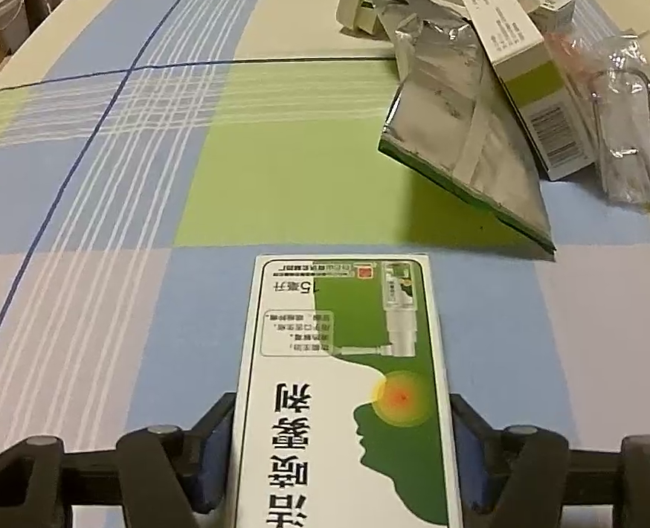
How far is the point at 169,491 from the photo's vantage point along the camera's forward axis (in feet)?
0.25

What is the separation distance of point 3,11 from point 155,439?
4.998 ft

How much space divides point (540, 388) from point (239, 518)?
0.363 ft

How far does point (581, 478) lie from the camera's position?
8.7 cm

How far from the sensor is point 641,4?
405 mm

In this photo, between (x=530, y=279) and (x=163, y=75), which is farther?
(x=163, y=75)

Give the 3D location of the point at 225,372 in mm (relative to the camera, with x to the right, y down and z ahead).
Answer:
(-34, 37, 184)

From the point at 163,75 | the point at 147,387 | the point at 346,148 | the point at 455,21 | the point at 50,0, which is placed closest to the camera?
the point at 147,387

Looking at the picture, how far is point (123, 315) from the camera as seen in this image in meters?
0.20

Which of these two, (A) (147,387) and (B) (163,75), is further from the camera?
(B) (163,75)

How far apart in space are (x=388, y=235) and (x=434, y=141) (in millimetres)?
47

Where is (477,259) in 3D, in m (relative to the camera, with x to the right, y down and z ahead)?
(0.060, -0.002, 0.213)

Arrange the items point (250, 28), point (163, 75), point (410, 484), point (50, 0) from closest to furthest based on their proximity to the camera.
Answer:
point (410, 484)
point (163, 75)
point (250, 28)
point (50, 0)

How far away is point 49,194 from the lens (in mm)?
260

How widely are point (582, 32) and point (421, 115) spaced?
0.838ft

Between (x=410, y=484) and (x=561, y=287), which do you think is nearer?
(x=410, y=484)

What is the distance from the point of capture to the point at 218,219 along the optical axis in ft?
0.78

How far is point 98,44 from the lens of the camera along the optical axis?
38.0 centimetres

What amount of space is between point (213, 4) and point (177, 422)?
35.7 cm

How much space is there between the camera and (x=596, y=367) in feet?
0.57

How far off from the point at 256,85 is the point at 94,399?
0.21 meters

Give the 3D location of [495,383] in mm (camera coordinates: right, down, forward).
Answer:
(56, 40, 175)

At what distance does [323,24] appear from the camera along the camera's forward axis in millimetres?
370
